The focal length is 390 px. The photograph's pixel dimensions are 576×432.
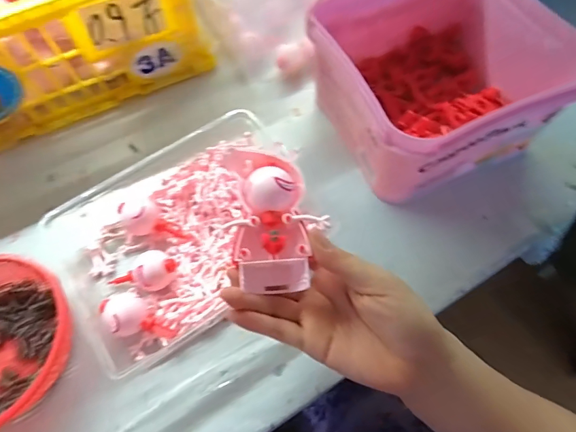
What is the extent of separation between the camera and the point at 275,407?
314mm

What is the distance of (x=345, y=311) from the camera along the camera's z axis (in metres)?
0.273

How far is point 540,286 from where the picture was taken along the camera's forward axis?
915 mm

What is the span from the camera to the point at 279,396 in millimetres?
317

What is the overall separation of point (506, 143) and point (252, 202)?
0.256 m

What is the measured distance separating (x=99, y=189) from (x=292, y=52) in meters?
0.254

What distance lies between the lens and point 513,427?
0.950 feet

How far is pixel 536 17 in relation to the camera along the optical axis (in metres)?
0.355

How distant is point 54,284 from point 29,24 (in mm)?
241

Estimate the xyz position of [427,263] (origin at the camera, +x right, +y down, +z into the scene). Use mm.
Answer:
(130, 45, 373)

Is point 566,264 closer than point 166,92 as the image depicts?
No

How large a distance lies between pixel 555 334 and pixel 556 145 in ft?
2.467

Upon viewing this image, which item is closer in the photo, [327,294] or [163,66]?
[327,294]

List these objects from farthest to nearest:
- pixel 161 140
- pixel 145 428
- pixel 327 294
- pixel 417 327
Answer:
pixel 161 140 → pixel 145 428 → pixel 327 294 → pixel 417 327

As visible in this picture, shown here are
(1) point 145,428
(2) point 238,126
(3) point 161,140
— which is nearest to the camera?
(1) point 145,428

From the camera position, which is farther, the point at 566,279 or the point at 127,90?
the point at 566,279

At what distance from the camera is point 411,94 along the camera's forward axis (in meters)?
0.422

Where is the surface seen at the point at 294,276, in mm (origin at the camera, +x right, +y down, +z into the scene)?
(4, 41, 268)

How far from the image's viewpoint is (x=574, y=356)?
0.947 m

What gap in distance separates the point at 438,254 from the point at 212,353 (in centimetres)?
22.5

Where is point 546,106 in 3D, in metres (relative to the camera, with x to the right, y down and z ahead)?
(0.208, -0.089, 0.319)

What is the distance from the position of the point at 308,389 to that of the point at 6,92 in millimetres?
411

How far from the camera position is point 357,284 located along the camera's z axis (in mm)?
257
